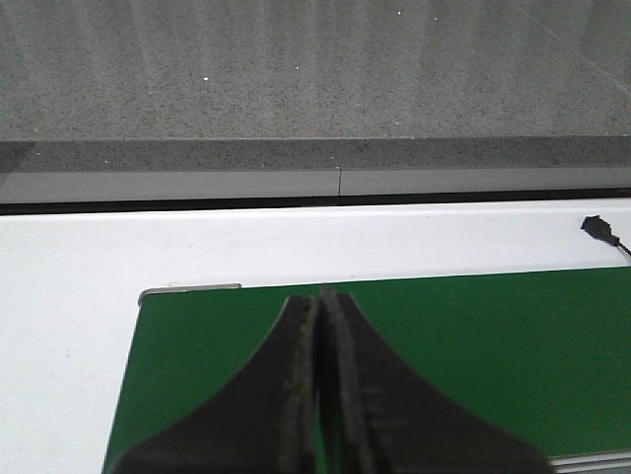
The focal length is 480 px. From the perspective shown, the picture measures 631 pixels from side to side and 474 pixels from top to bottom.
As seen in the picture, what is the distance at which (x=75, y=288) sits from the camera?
0.473 m

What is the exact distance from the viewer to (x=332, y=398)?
8.6 centimetres

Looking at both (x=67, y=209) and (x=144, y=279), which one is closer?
(x=144, y=279)

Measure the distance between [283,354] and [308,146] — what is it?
451mm

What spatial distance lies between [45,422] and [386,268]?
328mm

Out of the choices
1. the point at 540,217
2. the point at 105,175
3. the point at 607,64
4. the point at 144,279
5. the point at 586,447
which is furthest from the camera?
the point at 607,64

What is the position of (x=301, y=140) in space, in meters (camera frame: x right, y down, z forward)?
(-0.016, -0.080, 0.520)

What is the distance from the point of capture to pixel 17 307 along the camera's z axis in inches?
17.85

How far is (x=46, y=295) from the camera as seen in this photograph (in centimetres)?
46.5

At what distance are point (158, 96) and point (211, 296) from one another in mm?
310

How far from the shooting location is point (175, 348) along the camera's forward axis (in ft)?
1.135

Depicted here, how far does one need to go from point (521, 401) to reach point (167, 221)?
0.403 meters

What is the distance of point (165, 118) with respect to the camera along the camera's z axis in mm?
545

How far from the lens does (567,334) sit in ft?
1.187

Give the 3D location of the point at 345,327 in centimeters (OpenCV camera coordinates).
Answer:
(0.6, 2.2, 9.6)

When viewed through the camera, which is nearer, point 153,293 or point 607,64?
point 153,293

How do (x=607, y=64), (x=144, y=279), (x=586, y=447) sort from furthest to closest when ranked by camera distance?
(x=607, y=64)
(x=144, y=279)
(x=586, y=447)

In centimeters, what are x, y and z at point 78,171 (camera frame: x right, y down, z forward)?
(-26.1, -4.8, 53.4)

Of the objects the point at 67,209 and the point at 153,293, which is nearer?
the point at 153,293

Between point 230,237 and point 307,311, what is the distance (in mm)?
444

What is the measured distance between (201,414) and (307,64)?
2.125 feet

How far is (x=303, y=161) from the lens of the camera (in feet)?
1.776

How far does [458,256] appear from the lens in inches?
20.63
